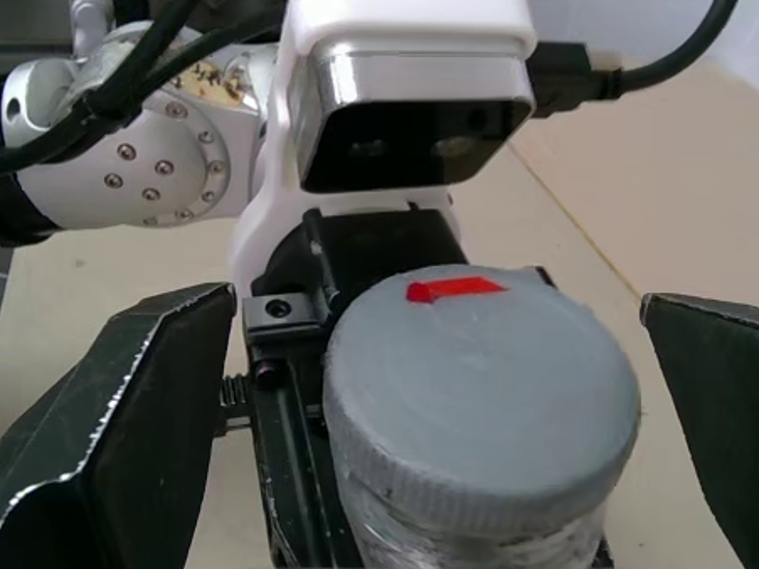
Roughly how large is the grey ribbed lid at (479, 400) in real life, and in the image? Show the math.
Actual size: about 4.3 cm
Edge pixels: (325, 400), (638, 400)
Size in pixels = 638 - 325 = 313 px
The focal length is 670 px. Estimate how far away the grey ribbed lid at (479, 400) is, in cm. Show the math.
Depth = focal length * actual size / size in pixels = 670 * 4.3 / 313 = 9.2 cm
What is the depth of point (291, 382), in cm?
13.2
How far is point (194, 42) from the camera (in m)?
0.150
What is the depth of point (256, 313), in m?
0.140
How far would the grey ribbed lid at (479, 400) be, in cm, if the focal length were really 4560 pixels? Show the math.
Depth = focal length * actual size / size in pixels = 4560 * 4.3 / 313 = 62.6 cm
